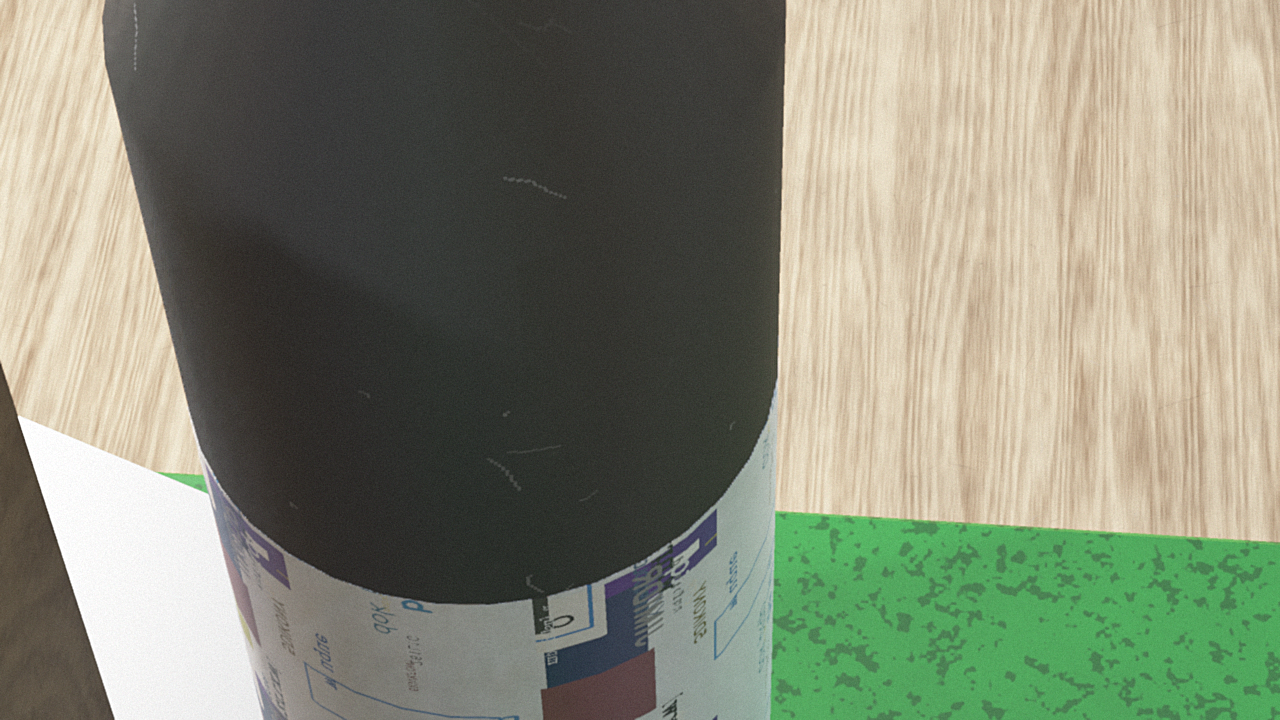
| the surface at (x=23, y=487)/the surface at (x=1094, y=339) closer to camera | surface at (x=23, y=487) |
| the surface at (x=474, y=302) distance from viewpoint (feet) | 1.3 |
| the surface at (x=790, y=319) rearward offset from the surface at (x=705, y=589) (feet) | 3.8 |
